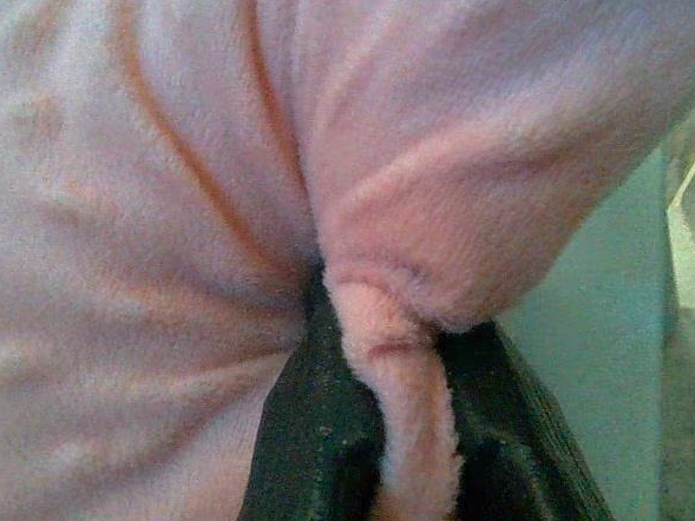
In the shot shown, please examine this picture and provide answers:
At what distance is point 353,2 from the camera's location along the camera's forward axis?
6.7 cm

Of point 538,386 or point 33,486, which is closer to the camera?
point 538,386

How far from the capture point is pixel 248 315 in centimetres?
9.5

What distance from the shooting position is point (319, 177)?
0.259ft

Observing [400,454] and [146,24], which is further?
[146,24]

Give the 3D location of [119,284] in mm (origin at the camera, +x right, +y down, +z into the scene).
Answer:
(-41, 4, 87)

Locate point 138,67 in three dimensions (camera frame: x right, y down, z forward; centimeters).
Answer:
(-3.7, -3.4, 8.5)

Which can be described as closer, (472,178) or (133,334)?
(472,178)

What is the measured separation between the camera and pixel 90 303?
0.087 m

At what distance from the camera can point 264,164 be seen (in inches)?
3.33

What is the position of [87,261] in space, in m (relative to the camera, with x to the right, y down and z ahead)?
(-0.046, 0.000, 0.086)

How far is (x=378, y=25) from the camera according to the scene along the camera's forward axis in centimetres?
6.4

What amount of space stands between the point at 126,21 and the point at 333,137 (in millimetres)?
45

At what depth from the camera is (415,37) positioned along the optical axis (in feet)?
0.199

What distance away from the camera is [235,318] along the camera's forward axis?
0.094 metres

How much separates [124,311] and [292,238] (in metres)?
0.033

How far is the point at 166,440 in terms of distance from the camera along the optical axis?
93 mm

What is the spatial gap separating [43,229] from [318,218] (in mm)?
50

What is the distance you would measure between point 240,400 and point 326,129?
5.5 centimetres

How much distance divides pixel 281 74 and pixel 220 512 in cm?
7.8

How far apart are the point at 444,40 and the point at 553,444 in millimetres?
52
